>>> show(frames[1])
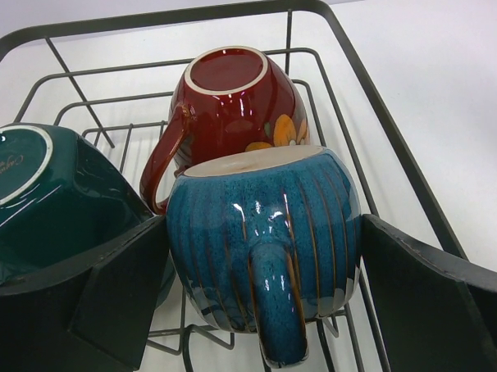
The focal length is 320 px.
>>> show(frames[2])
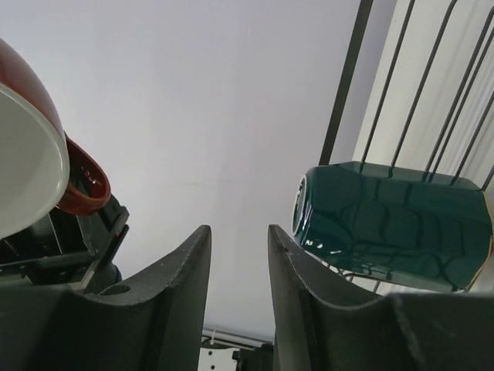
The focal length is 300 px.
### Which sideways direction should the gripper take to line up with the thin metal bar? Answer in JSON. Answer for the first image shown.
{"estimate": "left"}

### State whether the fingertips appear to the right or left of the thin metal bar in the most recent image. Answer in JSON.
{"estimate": "left"}

